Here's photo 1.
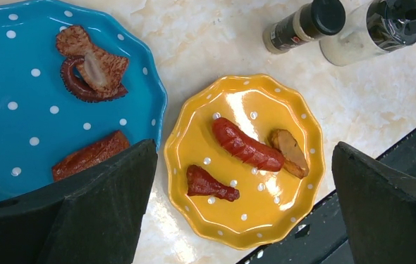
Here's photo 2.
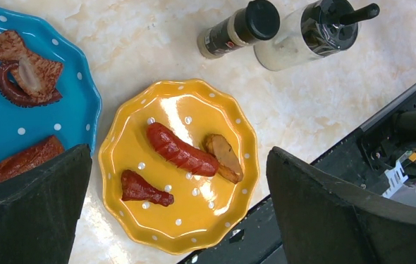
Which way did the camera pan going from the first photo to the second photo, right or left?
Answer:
right
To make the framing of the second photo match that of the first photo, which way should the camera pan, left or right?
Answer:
left
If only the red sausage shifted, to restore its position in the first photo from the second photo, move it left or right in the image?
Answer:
right
